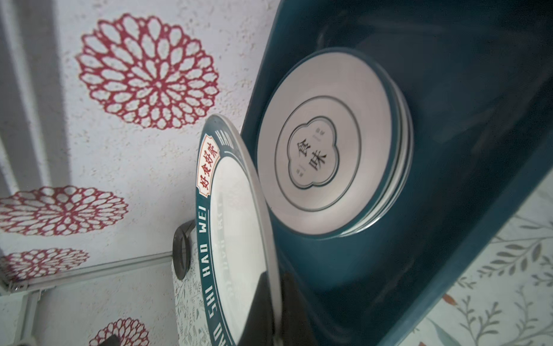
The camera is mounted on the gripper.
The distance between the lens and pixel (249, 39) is 28.5 cm.
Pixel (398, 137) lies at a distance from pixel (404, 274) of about 11.6 cm.
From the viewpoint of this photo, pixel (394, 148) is 14.4 cm away.
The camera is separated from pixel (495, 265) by 14.5 cm.
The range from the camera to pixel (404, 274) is 17.8 cm.
